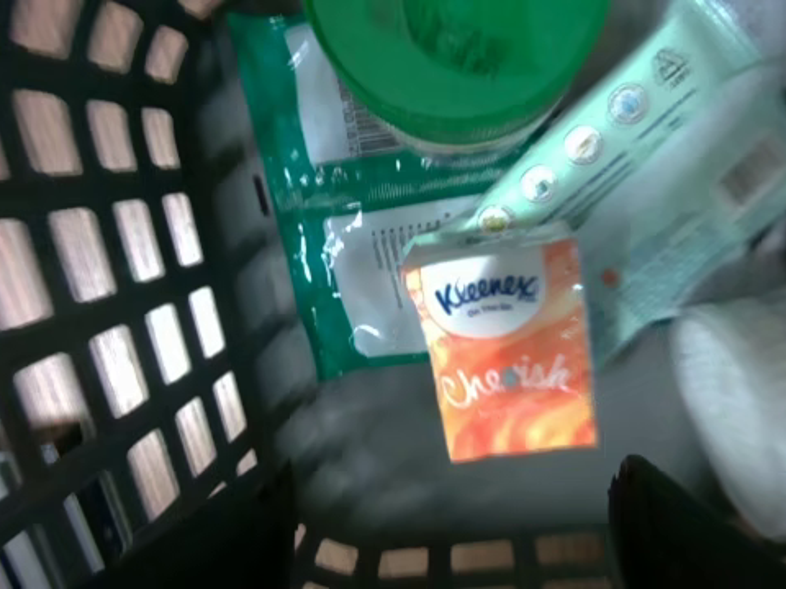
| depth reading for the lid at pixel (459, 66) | 10.9 cm |
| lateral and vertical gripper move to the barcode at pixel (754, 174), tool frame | 10.3 cm right; 3.0 cm up |
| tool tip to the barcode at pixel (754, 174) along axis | 10.8 cm |
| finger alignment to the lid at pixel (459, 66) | 0.2 cm right; 6.6 cm up |
